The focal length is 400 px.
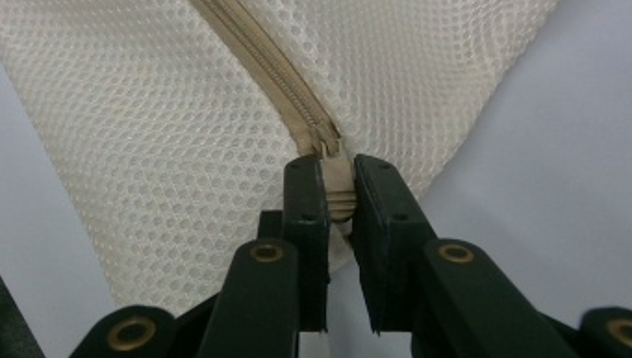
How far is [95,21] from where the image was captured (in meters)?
0.12

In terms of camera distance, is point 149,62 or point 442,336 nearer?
point 442,336

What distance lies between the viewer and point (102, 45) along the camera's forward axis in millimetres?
125

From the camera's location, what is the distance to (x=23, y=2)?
132 mm

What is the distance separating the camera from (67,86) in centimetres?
12.5

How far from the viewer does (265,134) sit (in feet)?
0.34

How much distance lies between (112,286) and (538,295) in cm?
12.9

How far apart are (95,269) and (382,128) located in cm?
12.3

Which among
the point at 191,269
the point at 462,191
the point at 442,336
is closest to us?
the point at 442,336

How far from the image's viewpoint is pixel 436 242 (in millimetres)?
72

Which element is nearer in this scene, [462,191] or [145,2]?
[145,2]

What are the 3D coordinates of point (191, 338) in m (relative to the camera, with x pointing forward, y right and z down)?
(0.062, -0.019, 0.024)

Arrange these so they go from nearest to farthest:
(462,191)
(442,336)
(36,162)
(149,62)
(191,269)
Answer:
1. (442,336)
2. (191,269)
3. (149,62)
4. (462,191)
5. (36,162)

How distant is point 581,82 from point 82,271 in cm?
20.1

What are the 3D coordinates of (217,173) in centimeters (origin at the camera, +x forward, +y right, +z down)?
(10.2, -2.5, -0.1)

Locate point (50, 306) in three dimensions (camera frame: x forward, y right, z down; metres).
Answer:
(0.153, -0.102, 0.049)

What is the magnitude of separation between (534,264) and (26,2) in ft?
0.63

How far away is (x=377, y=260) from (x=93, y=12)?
115 millimetres

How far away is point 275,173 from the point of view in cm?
10.0

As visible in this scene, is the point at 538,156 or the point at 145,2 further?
the point at 538,156

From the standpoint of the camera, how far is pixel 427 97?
0.424 ft

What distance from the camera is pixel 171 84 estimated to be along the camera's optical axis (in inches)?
4.63

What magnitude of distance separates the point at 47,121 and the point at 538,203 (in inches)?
6.53
